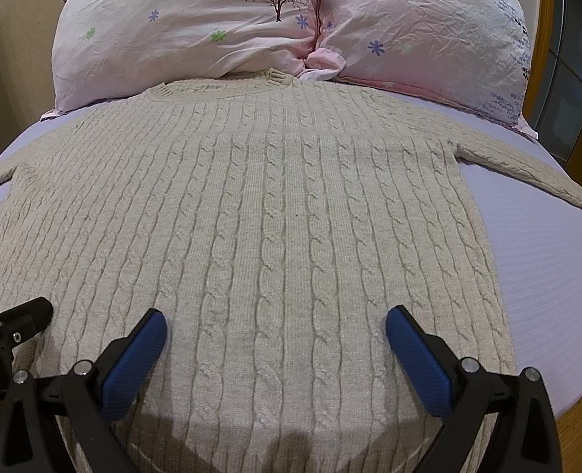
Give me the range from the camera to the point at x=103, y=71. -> I'd estimate 11.9 inches.
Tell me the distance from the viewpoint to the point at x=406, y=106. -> It's about 11.5 inches away.
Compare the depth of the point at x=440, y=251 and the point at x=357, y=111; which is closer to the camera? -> It looks like the point at x=440, y=251 is nearer.
